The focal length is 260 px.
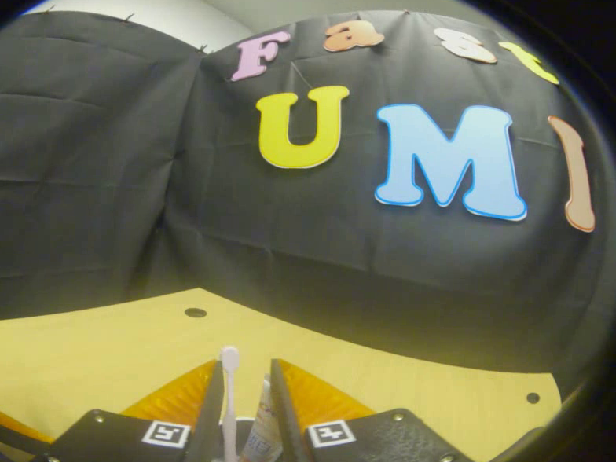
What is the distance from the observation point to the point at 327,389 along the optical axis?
98mm

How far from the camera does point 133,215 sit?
0.745 metres

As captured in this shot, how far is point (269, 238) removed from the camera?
68.0 centimetres

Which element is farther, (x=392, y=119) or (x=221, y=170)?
(x=221, y=170)

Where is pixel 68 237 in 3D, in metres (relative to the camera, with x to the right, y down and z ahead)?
(-0.766, 0.000, 0.550)

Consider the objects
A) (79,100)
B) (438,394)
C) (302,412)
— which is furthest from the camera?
(79,100)

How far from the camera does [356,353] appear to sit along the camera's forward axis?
17.44 inches

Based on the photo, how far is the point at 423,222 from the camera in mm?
506

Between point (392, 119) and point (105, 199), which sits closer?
point (392, 119)

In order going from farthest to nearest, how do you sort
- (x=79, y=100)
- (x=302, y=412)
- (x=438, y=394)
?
(x=79, y=100)
(x=438, y=394)
(x=302, y=412)

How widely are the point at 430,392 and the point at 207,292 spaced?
616 millimetres

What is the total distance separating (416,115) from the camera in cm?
52.3

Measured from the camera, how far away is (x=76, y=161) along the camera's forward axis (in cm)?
54.8

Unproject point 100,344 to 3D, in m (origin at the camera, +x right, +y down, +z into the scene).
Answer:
(-0.316, 0.199, 0.256)

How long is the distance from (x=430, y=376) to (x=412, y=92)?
2.379ft

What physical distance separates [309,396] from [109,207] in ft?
2.967

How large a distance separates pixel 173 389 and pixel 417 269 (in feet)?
1.681

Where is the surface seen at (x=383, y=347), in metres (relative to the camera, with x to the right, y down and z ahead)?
(0.188, 0.291, 0.507)

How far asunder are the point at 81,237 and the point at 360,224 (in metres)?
0.857

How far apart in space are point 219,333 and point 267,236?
0.335 m

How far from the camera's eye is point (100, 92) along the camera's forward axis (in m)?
0.556

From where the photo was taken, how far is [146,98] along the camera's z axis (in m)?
0.719

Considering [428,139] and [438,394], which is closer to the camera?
[438,394]
